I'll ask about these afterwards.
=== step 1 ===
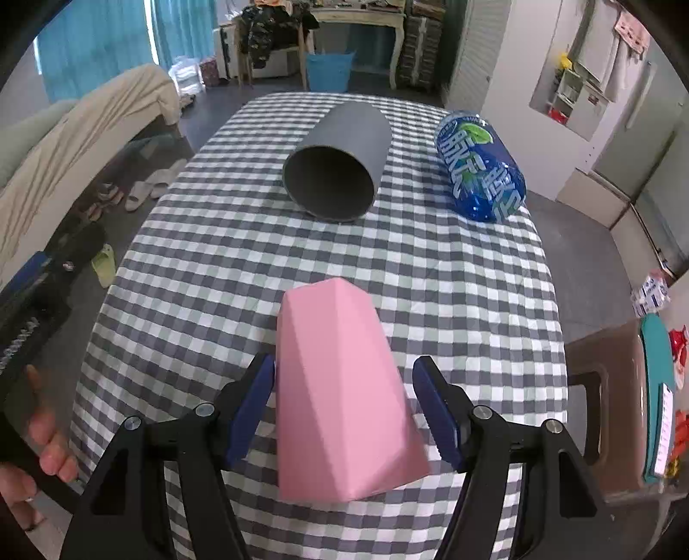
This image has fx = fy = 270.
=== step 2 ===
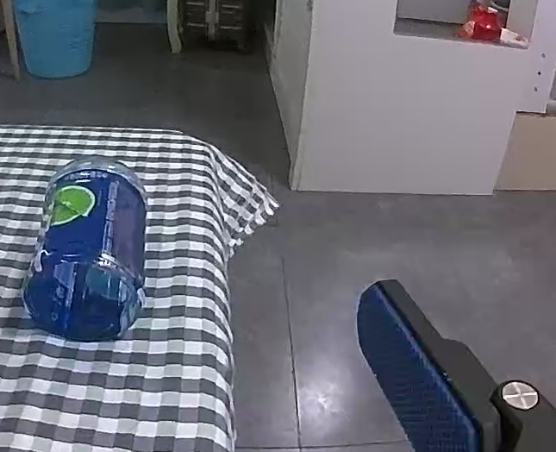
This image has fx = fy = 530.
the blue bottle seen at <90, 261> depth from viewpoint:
10 inches
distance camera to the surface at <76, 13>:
70 inches
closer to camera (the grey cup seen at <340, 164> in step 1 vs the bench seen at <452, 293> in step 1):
the bench
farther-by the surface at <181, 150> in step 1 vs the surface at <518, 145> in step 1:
10 inches
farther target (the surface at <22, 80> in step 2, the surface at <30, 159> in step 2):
the surface at <22, 80> in step 2
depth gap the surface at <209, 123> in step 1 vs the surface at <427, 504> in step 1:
47 inches
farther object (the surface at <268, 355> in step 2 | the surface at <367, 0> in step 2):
the surface at <367, 0> in step 2
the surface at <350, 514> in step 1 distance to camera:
4 inches
